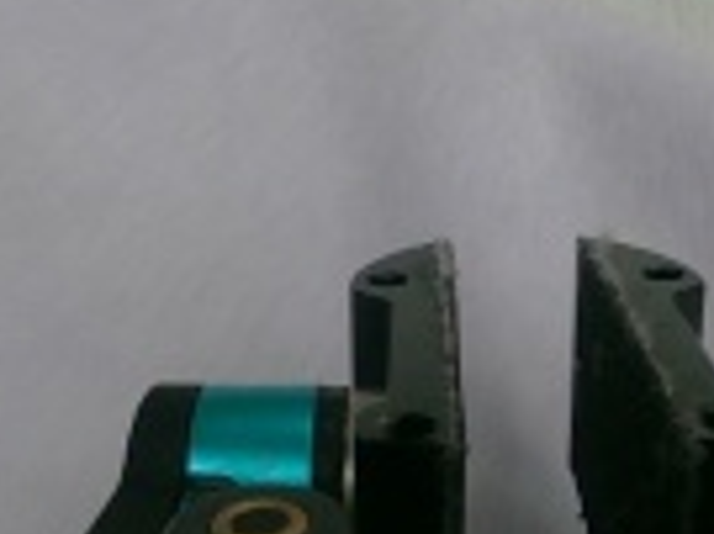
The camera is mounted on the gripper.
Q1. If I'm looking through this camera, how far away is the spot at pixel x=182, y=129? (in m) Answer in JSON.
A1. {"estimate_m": 0.167}

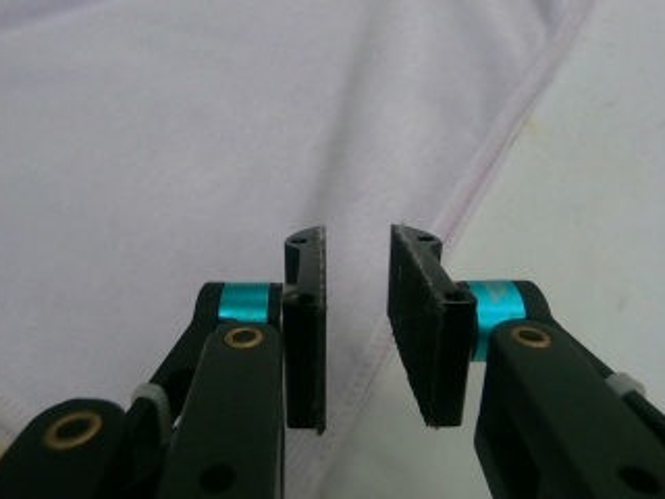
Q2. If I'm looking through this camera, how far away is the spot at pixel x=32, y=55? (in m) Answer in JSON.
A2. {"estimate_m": 0.253}

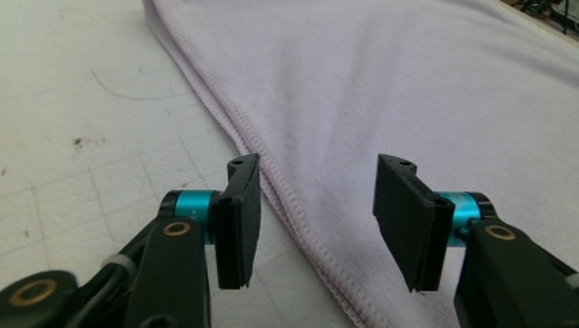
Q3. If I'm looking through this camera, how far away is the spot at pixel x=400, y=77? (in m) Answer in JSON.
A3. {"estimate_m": 0.222}

